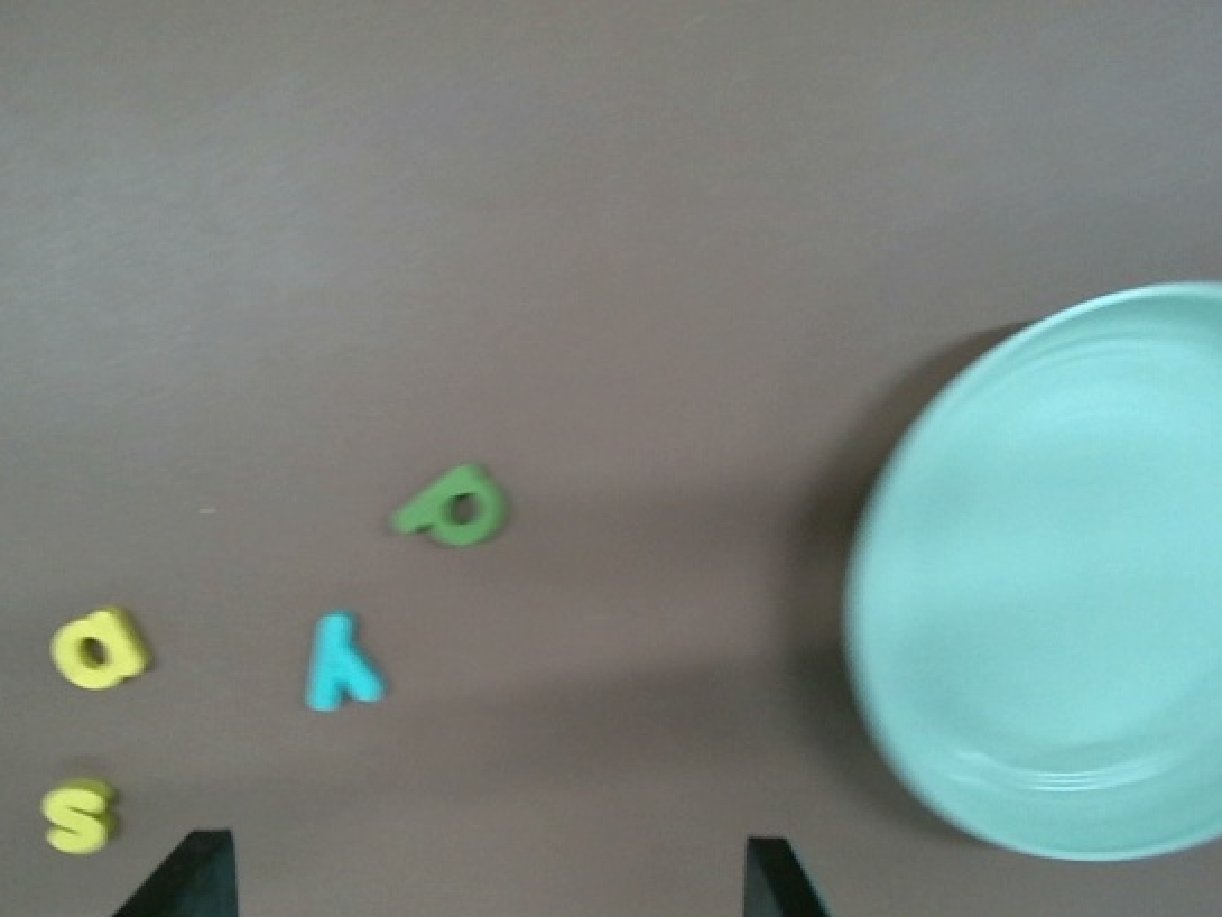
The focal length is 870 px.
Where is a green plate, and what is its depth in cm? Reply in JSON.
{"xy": [1077, 575], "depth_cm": 30.8}
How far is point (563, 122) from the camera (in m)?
0.272
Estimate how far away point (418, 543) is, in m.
0.296
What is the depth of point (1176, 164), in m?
0.285
